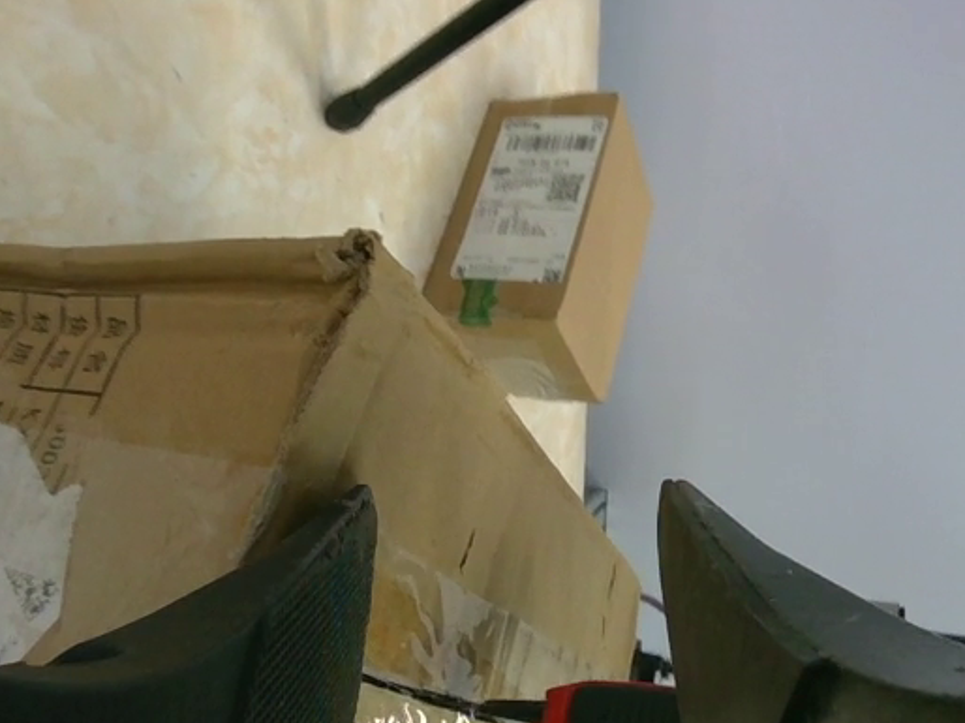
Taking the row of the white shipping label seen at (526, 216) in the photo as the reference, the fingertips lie below it.
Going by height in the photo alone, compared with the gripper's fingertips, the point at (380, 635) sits lower.
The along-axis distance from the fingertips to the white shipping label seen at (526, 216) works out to 34cm.
